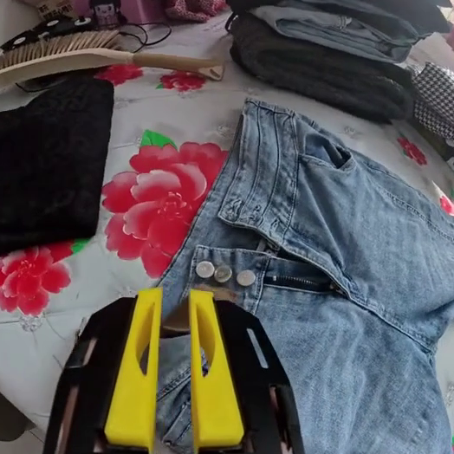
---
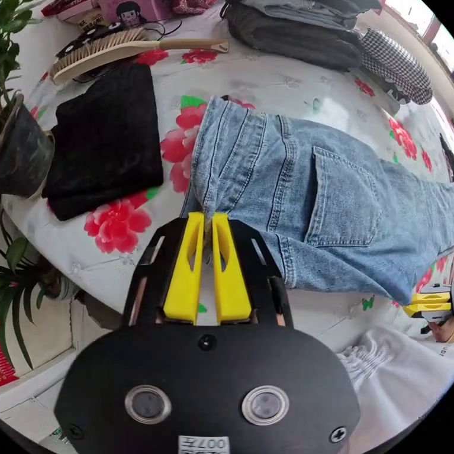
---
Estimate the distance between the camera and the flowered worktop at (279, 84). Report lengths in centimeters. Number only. 25.6
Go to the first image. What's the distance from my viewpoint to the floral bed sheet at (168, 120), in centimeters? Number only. 35.6
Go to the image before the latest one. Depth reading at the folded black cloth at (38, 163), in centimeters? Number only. 25.6
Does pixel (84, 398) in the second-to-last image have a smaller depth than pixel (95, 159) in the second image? yes
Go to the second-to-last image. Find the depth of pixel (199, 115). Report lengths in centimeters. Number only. 36.8
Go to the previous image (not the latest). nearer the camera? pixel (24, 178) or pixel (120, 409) pixel (120, 409)
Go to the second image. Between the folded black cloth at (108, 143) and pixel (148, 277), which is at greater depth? folded black cloth at (108, 143)
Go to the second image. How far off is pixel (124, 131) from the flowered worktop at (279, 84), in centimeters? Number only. 31.0
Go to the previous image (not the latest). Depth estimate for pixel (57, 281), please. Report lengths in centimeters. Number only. 22.3
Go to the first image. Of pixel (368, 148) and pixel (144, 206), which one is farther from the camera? pixel (368, 148)
